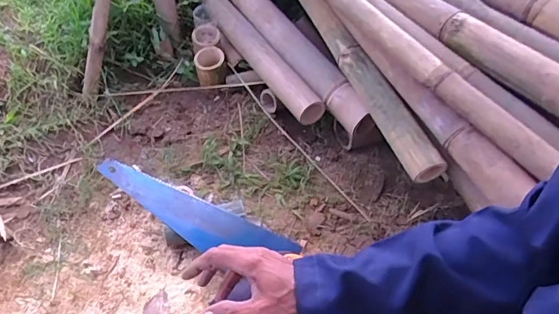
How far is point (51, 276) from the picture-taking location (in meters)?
0.790

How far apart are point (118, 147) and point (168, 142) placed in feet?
0.407

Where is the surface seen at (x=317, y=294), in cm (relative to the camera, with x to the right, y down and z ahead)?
(3.5, 13.2, 40.3)

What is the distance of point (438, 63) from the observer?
72.2 centimetres

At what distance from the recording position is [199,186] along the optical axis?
934mm

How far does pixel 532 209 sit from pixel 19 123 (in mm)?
1086

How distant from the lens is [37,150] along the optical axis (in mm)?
983

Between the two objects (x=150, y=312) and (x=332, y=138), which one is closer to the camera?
(x=150, y=312)

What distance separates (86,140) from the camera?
1.019 meters

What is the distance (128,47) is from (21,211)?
522 mm

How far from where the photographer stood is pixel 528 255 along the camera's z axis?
0.358 metres

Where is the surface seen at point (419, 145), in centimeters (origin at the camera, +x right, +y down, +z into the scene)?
(24.5, -2.1, 76.2)

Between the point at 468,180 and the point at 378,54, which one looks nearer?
the point at 468,180

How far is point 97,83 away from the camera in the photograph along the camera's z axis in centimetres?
105.2

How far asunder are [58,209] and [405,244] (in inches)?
30.72

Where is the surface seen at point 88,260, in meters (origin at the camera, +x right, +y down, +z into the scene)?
(-0.390, 0.212, 0.815)

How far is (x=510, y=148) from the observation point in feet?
2.225

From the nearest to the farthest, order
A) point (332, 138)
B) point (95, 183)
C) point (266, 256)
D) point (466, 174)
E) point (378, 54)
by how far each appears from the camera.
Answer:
point (266, 256) → point (466, 174) → point (378, 54) → point (95, 183) → point (332, 138)

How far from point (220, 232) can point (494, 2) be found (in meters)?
0.644

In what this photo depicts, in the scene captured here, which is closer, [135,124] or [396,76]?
[396,76]

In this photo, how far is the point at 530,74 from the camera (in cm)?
69.3

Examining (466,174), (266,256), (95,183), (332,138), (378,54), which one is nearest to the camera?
(266,256)

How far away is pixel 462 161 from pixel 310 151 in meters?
0.378
